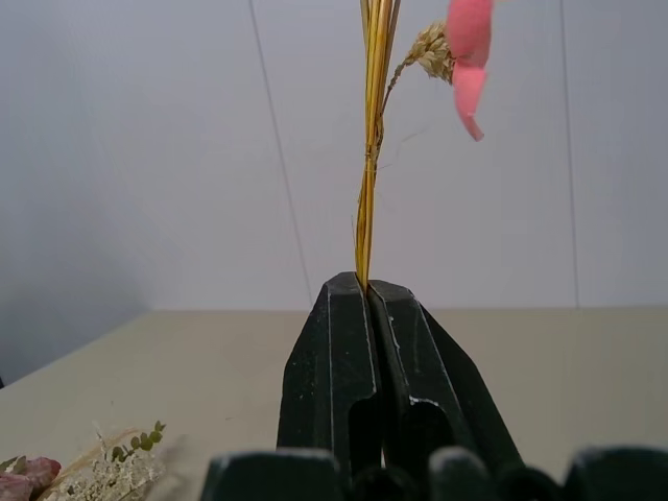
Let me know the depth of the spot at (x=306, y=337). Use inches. 2.8 in
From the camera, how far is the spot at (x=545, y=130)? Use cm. 50.5 cm
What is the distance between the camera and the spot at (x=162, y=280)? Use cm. 84.8 cm
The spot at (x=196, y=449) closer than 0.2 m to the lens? no
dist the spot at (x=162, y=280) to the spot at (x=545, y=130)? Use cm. 73.3 cm
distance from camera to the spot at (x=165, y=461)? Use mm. 394 mm
